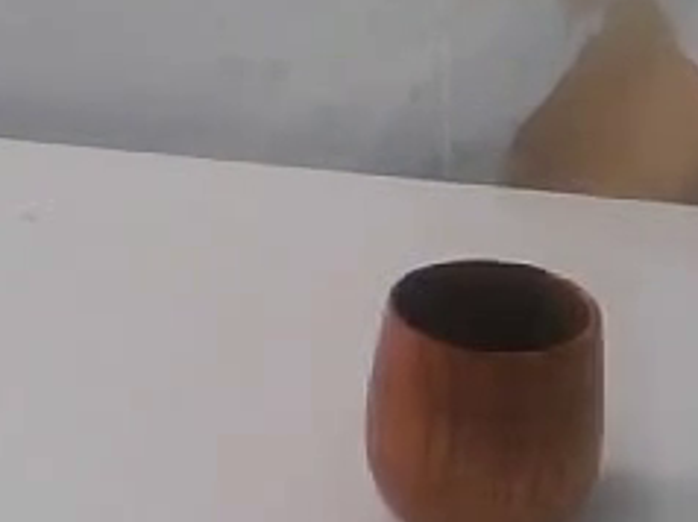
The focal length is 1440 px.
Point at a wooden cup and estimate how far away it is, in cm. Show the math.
Position in the image: (485, 406)
Edges: (368, 409), (602, 409)
Size in the image = 602 - 368 = 234 px
Actual size ≈ 7.2 cm
Distance = focal length × actual size / size in the image = 1440 × 7.2 / 234 = 44.3 cm
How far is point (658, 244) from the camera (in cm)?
69.7
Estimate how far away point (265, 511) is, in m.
0.48
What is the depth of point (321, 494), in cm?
49.2
